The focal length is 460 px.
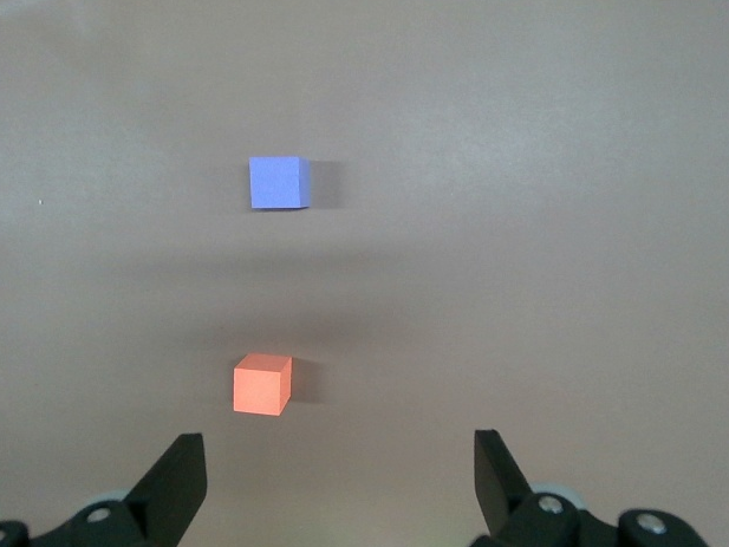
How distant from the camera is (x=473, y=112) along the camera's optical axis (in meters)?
0.564

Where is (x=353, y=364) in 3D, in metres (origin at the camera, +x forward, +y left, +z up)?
(0.638, 0.015, -0.127)

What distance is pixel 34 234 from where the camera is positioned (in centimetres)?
64.6

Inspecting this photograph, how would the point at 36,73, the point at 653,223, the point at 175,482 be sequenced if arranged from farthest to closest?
the point at 36,73 > the point at 653,223 > the point at 175,482

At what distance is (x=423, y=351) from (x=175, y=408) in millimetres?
375

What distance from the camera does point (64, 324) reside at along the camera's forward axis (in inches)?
26.31

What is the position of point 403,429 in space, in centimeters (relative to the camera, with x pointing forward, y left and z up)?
(65.0, -5.6, -22.2)

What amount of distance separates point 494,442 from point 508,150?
500 millimetres

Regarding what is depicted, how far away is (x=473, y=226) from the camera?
589 millimetres

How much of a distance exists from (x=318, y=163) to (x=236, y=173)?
0.110m

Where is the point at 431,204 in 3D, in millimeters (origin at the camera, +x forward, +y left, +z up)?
(589, -87, 88)

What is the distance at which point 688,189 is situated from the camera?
557 millimetres

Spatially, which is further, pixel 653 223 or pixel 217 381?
pixel 217 381

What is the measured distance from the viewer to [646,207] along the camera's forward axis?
0.565 metres

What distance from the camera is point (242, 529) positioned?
705mm

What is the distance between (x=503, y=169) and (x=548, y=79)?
11.8 cm

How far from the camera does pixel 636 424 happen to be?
2.026 ft

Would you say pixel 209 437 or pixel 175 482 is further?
pixel 209 437

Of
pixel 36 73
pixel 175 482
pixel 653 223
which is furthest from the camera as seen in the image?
pixel 36 73

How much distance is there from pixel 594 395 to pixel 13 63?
2.937 ft

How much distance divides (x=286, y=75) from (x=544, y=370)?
0.514 metres

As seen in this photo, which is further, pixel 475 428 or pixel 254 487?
pixel 254 487

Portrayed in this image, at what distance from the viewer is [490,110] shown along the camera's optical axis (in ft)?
1.841
